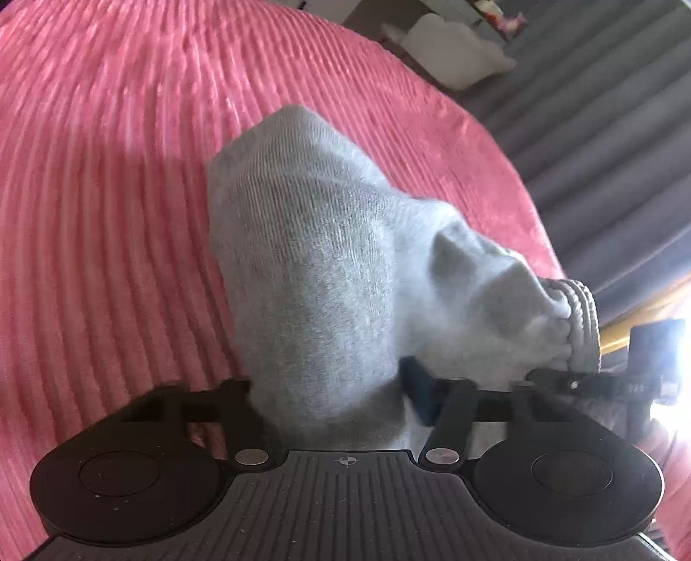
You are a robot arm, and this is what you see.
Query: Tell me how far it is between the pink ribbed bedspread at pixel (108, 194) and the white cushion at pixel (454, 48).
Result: It's about 136.9 cm.
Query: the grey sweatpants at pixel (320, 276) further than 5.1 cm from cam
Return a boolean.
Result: true
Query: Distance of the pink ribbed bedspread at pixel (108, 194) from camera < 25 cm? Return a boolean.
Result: true
